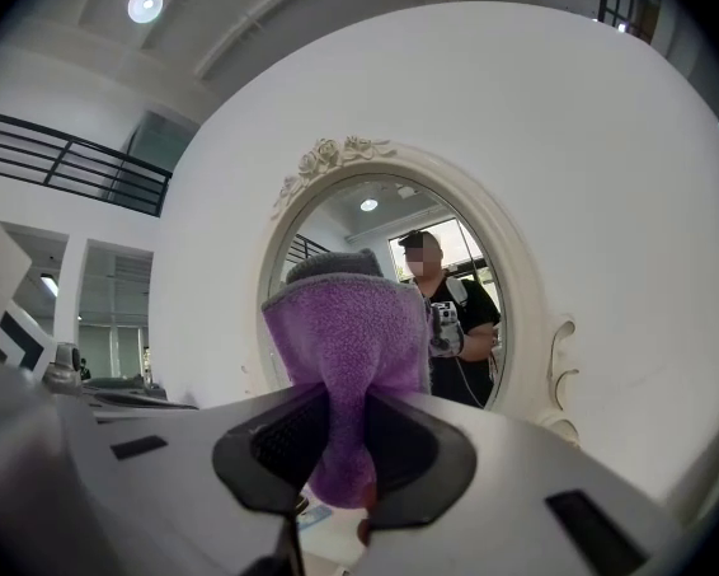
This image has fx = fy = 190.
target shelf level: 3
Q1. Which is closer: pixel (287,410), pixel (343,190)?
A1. Pixel (287,410), by the look of it.

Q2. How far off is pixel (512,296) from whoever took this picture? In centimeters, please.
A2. Roughly 20.3cm from the viewpoint.

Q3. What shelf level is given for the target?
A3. Level 3

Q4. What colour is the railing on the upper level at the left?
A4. The railing is black.

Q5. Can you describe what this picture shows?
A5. A gripper holds a fuzzy cloth up in front of an oval mirror with an ornate frame, and the mirror reflects a person holding a device.

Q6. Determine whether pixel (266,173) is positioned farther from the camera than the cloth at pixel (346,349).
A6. yes

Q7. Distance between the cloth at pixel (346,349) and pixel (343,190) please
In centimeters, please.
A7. About 38.9cm.

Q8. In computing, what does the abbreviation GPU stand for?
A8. Graphics processing unit

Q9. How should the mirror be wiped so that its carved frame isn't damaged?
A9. Wipe the glass with gentle pressure and avoid knocking or catching the raised carvings on the frame.

